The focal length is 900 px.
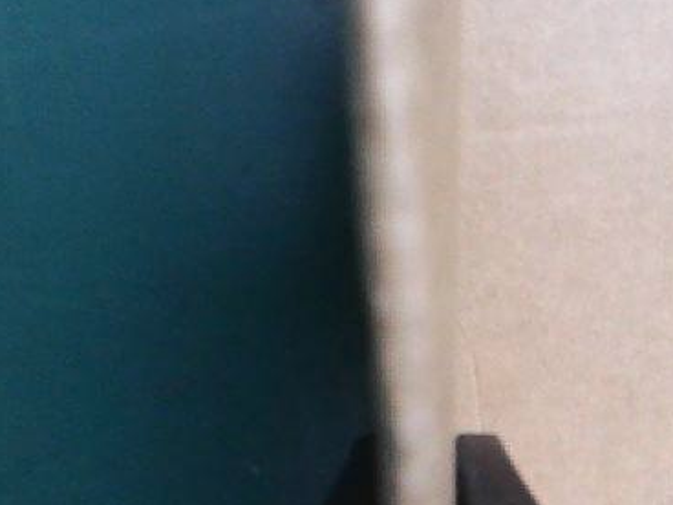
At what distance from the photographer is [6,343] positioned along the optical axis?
0.170 meters

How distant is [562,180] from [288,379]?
60 mm

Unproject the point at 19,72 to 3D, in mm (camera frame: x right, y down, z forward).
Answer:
(-54, -31, 164)

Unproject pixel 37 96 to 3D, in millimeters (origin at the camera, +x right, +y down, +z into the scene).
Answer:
(-51, -27, 164)

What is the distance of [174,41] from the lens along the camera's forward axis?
0.501ft

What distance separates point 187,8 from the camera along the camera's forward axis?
0.499ft

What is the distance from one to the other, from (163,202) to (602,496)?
92 millimetres

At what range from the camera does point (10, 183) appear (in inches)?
6.62

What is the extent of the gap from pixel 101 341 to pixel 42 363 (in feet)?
0.042

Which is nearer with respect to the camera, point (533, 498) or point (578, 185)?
point (533, 498)

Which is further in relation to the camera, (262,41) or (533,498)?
(262,41)

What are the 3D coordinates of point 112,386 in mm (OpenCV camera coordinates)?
(-39, 24, 165)

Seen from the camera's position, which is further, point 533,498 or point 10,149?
point 10,149

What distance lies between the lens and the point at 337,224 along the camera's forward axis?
0.153 meters

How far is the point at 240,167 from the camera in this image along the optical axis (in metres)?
0.152

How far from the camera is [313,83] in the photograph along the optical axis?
0.488 feet

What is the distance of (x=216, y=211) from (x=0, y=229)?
0.138 feet

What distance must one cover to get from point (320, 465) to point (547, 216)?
0.199ft

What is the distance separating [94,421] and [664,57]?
0.120 meters

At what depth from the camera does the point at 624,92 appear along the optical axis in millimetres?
154

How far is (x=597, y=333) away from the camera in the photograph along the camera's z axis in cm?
16.2
